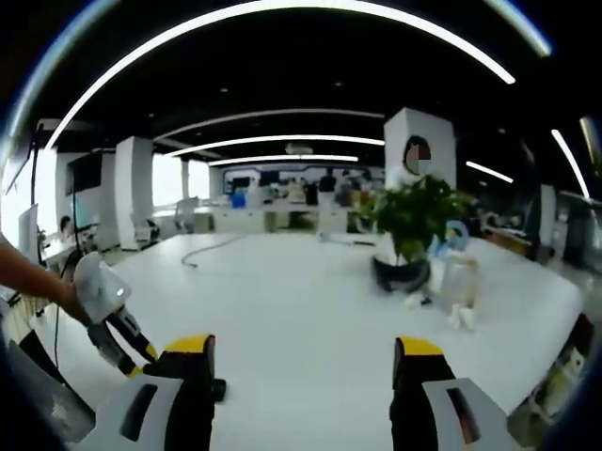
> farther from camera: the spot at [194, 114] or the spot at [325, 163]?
the spot at [325, 163]
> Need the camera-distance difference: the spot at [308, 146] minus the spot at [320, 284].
429 centimetres
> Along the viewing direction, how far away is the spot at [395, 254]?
55 centimetres
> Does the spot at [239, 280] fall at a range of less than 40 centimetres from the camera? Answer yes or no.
no
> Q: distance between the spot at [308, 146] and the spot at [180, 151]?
364 centimetres
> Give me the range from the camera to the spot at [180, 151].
439 centimetres
